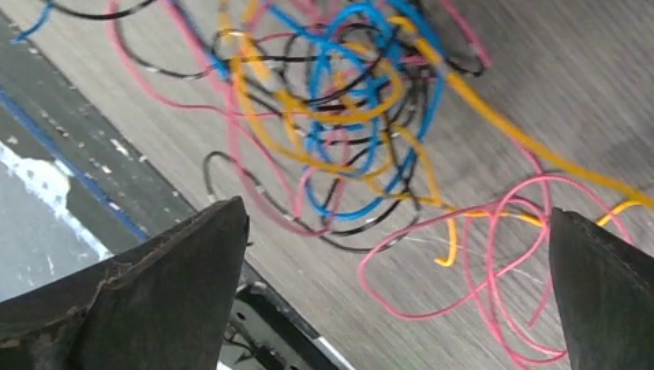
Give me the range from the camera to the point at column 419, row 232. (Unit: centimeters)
21.4 centimeters.
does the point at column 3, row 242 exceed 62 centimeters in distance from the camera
Nope.
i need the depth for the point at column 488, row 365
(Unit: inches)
9.4 inches.
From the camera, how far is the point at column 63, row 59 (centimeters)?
28.0 centimeters.
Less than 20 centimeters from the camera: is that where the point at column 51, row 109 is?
Nope.
